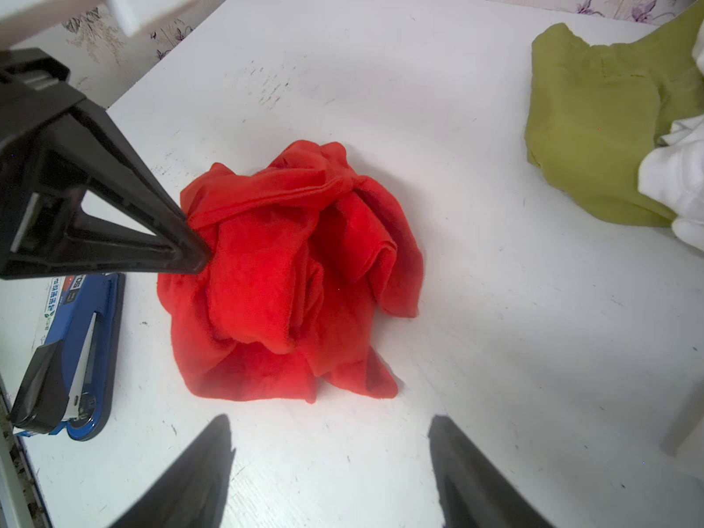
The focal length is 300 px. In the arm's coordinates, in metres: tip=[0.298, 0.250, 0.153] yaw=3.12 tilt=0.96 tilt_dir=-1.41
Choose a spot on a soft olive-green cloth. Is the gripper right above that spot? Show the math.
Soft olive-green cloth: pixel (610, 96)
Where the gripper would land: (372, 426)
Gap right in the picture ≈ 0.215 m
Gap up in the picture ≈ 0.225 m
Picture right, in the arm's axes = (cos(yaw), sin(yaw)) = (cos(3.12), sin(3.12)) = (-1.000, 0.022)
Picture up, in the arm's axes = (-sin(yaw), cos(yaw)) = (-0.022, -1.000)
Move = gap right × picture right + gap up × picture up = 0.215 × (-1.000, 0.022) + 0.225 × (-0.022, -1.000) = (-0.220, -0.220) m
New position = tip + move = (0.298, 0.250) + (-0.220, -0.220) = (0.078, 0.030) m
Length of the move = √((-0.220)² + (-0.220)²) = 0.311 m
Lined up (within 0.02 m)? 0.311 ≥ 0.02, so no
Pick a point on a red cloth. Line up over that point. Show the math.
Red cloth: pixel (305, 229)
Where the gripper would land: (372, 426)
Gap right in the picture ≈ -0.017 m
Gap up in the picture ≈ 0.093 m
Picture right, in the arm's axes = (cos(yaw), sin(yaw)) = (cos(3.12), sin(3.12)) = (-1.000, 0.022)
Picture up, in the arm's axes = (-sin(yaw), cos(yaw)) = (-0.022, -1.000)
Move = gap right × picture right + gap up × picture up = -0.017 × (-1.000, 0.022) + 0.093 × (-0.022, -1.000) = (0.015, -0.093) m
New position = tip + move = (0.298, 0.250) + (0.015, -0.093) = (0.313, 0.157) m
Length of the move = √(0.015² + (-0.093)²) = 0.094 m
Lined up already (within 0.02 m)? 0.094 ≥ 0.02, so no
